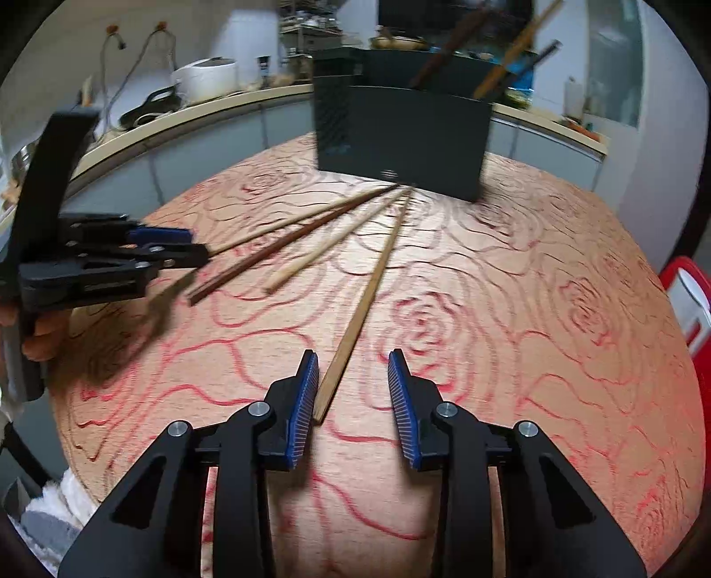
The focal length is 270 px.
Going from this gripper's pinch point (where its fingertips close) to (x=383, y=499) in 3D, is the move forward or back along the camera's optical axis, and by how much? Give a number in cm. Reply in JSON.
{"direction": "back", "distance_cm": 4.5}

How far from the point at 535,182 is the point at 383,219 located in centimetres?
32.2

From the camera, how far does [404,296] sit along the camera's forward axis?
0.165 metres

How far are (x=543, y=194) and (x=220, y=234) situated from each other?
1.382 ft

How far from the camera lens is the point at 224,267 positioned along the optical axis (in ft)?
0.610

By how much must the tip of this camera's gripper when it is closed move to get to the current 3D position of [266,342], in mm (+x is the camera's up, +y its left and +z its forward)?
(9, 48, 11)

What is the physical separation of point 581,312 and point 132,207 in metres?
0.822

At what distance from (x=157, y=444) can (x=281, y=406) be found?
4.4 centimetres

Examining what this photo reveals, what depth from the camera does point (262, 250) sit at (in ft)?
0.640

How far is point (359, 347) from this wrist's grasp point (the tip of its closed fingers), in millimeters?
13

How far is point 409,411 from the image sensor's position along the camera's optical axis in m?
0.080

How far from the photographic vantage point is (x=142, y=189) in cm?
49.4

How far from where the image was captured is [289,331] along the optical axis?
0.146 meters

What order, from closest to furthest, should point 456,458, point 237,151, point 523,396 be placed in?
point 456,458 → point 523,396 → point 237,151

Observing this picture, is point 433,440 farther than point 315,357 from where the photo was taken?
No

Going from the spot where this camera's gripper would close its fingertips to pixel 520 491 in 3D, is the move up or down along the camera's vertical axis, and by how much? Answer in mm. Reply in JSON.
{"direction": "down", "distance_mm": 17}

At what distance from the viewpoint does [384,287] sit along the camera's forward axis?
0.171 meters

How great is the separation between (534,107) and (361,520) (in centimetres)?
173.9

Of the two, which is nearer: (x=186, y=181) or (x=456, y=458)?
(x=456, y=458)

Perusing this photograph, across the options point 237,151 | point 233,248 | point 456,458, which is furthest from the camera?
point 237,151

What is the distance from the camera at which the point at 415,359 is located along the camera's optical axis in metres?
0.133

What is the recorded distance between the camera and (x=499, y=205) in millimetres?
270

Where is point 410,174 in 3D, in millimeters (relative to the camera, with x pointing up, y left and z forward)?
(131, -64, 283)

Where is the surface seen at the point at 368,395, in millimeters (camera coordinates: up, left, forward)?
(-48, -7, 120)

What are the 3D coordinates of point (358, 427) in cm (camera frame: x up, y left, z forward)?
(-5.9, -0.2, 10.8)

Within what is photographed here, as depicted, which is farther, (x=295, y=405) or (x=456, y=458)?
(x=295, y=405)

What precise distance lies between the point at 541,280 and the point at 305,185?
0.843 feet
